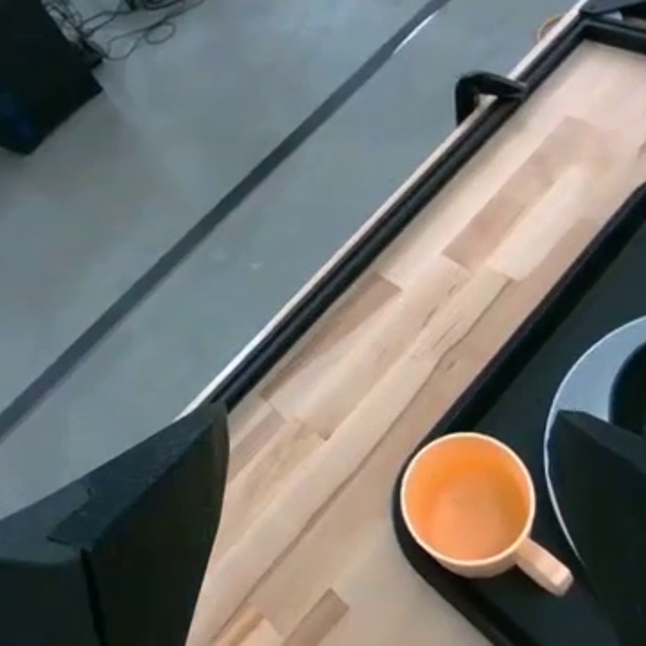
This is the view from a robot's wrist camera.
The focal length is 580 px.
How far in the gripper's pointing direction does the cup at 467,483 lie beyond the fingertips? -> 0.271 m
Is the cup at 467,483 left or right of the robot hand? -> Right
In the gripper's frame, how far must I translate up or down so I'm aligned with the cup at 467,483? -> Down: 0.201 m
